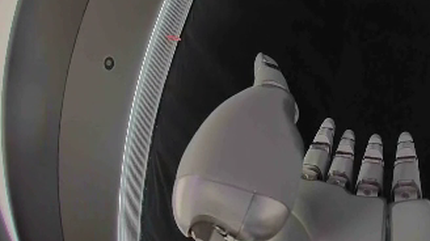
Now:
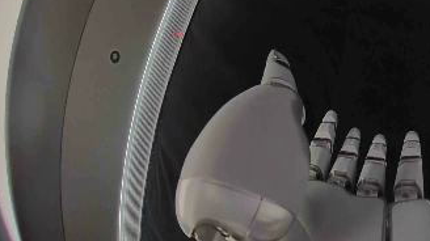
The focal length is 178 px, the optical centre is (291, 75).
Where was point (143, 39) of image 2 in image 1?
[137, 44]
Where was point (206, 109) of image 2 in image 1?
[202, 114]
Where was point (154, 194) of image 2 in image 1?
[152, 199]
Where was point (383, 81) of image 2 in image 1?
[382, 85]
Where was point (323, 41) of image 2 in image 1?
[320, 44]
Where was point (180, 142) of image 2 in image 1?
[177, 147]
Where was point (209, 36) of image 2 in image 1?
[203, 38]
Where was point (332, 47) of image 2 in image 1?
[329, 51]
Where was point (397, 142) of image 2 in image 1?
[396, 146]
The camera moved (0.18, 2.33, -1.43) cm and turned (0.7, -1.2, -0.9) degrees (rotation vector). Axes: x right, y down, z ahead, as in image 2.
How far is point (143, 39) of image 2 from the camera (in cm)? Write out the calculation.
In image 1: (137, 44)
Lens distortion: too large to triangulate
Depth by eye ≈ 102.1 cm
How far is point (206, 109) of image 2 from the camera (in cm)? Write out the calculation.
In image 1: (202, 114)
Lens distortion: too large to triangulate
Depth by eye ≈ 92.4 cm
